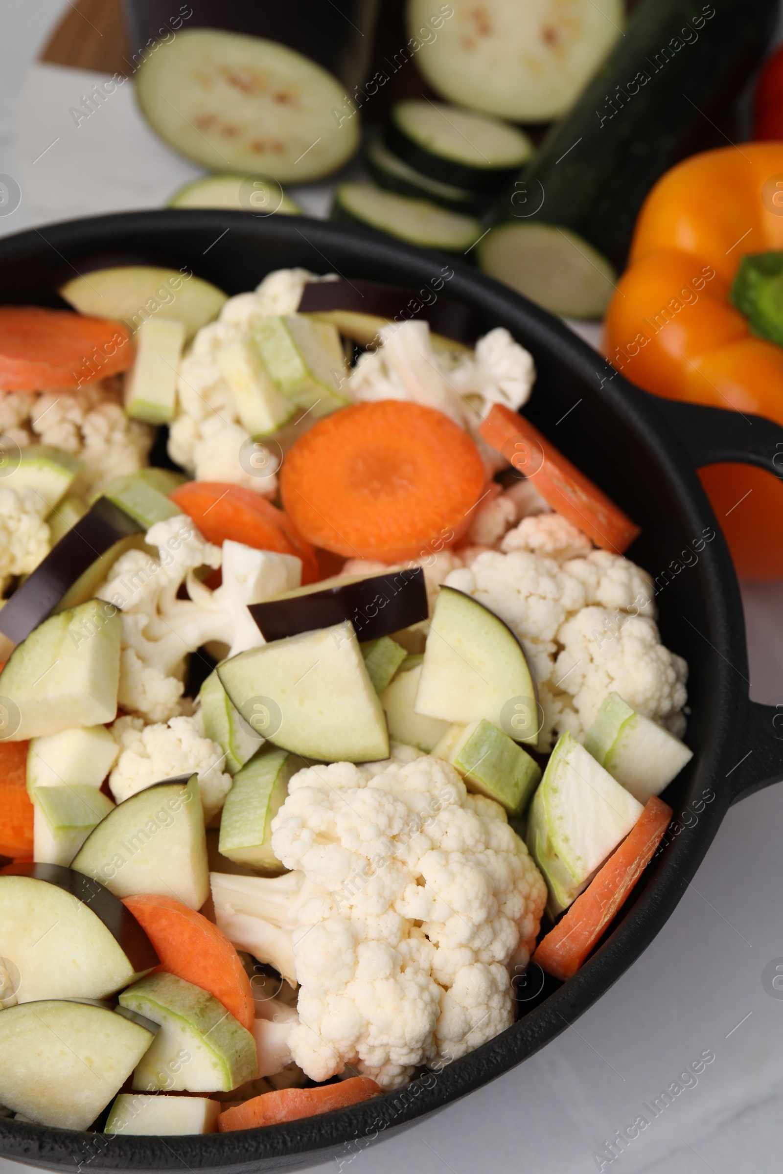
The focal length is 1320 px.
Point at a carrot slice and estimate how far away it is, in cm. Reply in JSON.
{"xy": [381, 482], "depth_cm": 28.7}
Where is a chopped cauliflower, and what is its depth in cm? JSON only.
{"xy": [399, 914], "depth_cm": 24.3}
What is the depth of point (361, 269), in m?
0.298
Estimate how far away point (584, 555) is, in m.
0.289
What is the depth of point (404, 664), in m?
0.270
